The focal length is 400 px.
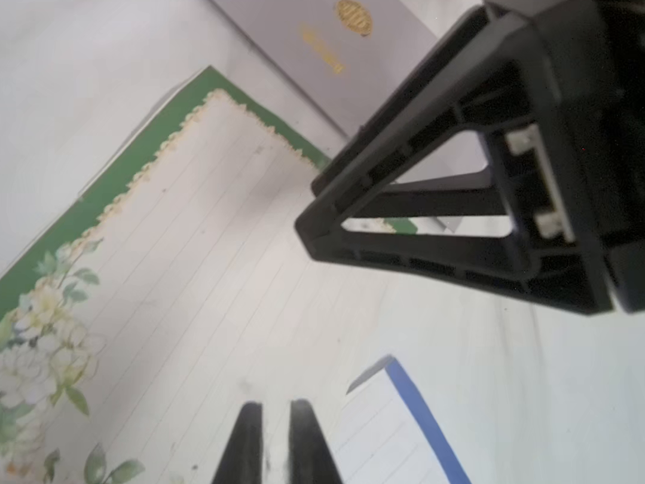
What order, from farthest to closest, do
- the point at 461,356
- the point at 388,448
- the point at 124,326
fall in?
the point at 461,356
the point at 388,448
the point at 124,326

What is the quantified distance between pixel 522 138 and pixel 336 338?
107 millimetres

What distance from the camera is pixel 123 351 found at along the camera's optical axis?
134mm

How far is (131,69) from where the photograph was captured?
160 millimetres

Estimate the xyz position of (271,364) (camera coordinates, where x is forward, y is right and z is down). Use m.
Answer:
(0.157, -0.020, 0.043)

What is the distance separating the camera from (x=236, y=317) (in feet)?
0.51

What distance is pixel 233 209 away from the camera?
165 mm

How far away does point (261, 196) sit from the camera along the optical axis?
0.17m

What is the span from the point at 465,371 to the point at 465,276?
0.10 metres

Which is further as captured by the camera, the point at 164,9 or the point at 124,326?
the point at 164,9

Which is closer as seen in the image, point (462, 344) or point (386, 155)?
point (386, 155)

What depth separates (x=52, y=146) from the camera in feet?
0.45

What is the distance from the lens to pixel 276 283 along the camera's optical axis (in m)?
0.17

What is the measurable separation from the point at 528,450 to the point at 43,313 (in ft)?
0.68

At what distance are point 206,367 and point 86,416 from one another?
39 mm

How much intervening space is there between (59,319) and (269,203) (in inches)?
3.47

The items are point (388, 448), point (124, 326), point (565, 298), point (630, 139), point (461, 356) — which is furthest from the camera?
point (461, 356)

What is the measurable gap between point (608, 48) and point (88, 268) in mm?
152

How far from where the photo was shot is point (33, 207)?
0.13 meters

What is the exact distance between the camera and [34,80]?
14.0cm

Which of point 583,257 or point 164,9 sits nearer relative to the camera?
point 583,257

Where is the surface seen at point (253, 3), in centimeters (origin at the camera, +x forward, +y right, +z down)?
(19.8, -3.7, -11.7)

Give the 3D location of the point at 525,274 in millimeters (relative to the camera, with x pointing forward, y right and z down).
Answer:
(103, 48, 7)
